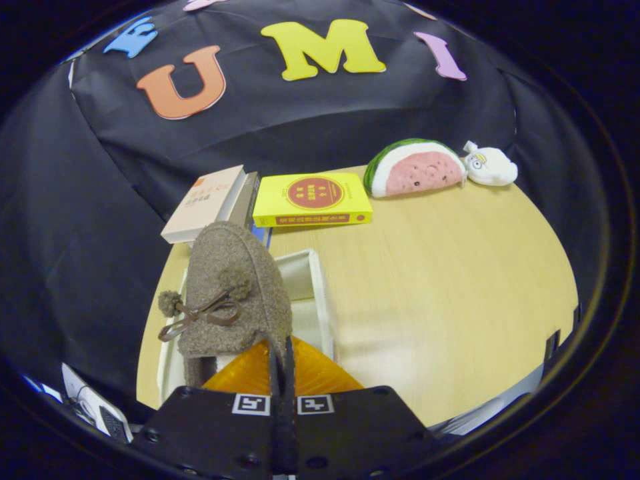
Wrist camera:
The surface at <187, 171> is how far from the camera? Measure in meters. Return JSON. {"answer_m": 0.680}
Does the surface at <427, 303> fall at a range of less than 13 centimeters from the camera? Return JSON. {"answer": false}
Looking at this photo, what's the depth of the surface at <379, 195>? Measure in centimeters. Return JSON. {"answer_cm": 52.7}
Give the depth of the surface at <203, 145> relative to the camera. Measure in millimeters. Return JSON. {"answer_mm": 619}
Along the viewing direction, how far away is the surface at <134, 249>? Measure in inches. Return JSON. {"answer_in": 25.7}
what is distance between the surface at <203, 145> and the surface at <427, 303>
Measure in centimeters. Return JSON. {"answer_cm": 84.4}
